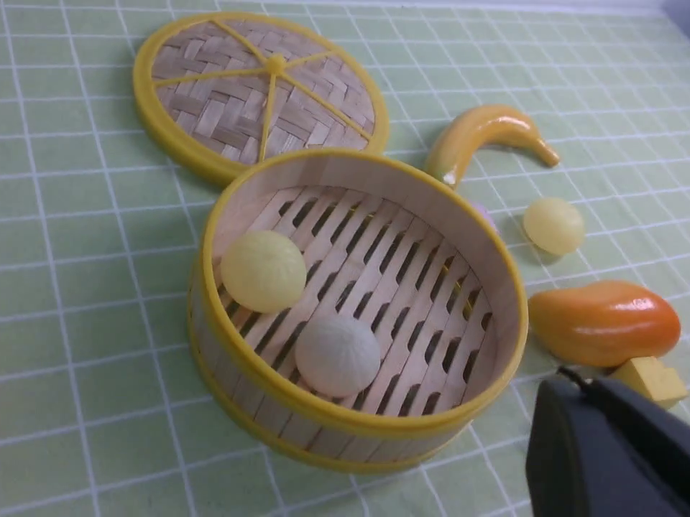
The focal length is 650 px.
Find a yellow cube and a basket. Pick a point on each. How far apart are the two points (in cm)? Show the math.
Yellow cube: at (653, 379), depth ≈ 47.7 cm
Basket: at (410, 264), depth ≈ 49.0 cm
Difference across the image ≈ 19.4 cm
Depth difference = 49.0 − 47.7 = 1.3 cm
Straight-line distance = √(difference across the image² + depth difference²) = √(19.4² + 1.3²) = 19.4 cm
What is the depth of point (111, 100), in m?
0.534
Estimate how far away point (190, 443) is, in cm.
37.6
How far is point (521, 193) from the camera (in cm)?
63.7
